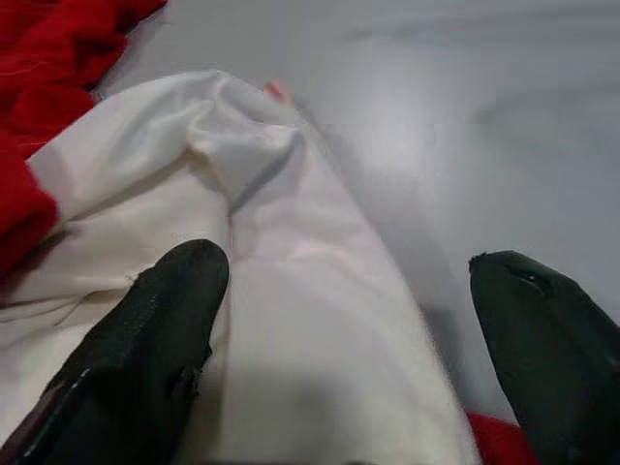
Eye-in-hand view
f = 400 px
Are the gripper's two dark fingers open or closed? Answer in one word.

Open

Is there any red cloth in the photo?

Yes, there is red cloth in the photo.

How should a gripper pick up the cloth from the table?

Pinch a raised fold and lift gently.

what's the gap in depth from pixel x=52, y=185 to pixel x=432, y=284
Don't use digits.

One inch.

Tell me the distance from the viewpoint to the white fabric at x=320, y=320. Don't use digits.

Four inches.

